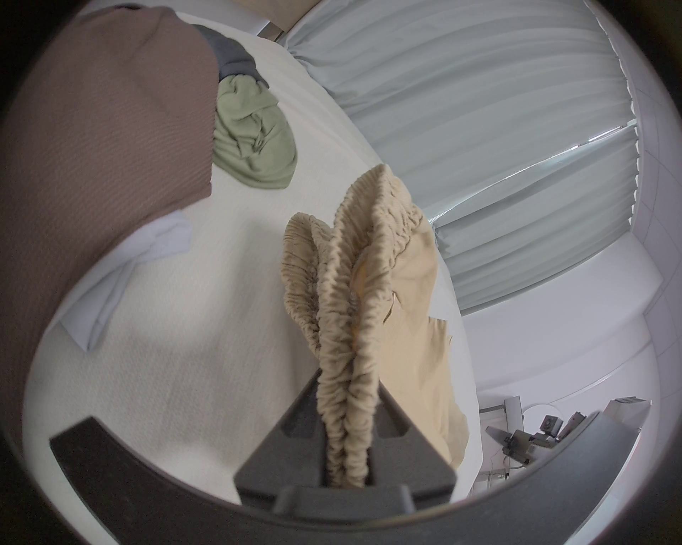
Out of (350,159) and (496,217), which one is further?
(496,217)

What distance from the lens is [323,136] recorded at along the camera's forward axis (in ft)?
1.031

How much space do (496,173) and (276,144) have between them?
134.0 centimetres

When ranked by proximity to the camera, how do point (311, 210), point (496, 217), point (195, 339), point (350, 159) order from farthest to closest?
point (496, 217) → point (350, 159) → point (311, 210) → point (195, 339)

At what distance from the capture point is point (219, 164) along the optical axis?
0.115 m

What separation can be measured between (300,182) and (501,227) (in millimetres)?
1542

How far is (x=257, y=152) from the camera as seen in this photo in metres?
0.125

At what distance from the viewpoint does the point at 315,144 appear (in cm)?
26.8

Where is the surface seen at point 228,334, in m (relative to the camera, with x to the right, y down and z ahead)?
(-0.062, 0.034, 0.090)

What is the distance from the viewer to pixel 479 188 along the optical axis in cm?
94.6

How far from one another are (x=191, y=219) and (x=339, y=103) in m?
1.068

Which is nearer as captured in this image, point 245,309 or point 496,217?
point 245,309

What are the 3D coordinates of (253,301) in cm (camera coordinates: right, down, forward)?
(-5.5, 1.8, 10.9)

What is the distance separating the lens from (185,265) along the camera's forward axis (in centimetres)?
8.3

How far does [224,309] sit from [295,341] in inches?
2.06

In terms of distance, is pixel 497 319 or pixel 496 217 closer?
pixel 496 217

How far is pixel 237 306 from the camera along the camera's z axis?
0.326 ft

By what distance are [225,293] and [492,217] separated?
1.524m

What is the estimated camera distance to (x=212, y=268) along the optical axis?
95 mm

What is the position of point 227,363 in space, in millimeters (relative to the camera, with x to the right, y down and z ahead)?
(-60, 48, 83)

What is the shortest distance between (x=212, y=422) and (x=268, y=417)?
0.106 feet

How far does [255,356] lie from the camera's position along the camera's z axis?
0.315 feet

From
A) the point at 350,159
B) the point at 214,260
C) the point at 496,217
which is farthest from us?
the point at 496,217
